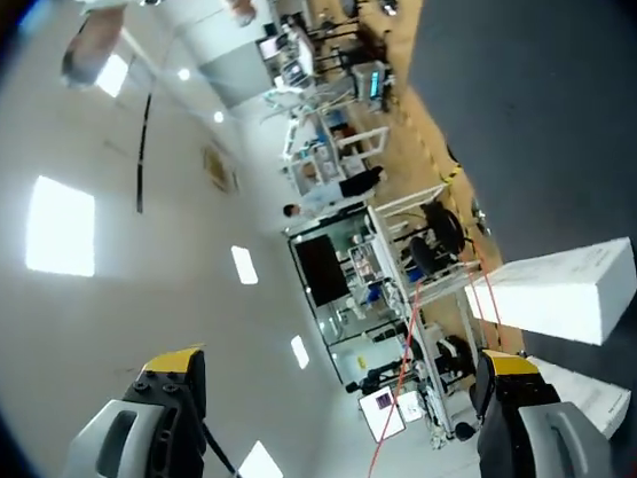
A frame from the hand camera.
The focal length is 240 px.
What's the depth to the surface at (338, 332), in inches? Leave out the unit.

222.9

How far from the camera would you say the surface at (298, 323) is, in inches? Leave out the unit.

207.5

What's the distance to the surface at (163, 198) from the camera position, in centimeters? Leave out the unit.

222.8

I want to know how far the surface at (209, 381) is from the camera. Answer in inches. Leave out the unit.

71.9

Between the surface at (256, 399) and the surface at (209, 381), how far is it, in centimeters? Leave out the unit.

83.9

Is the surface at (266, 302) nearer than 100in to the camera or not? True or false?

false

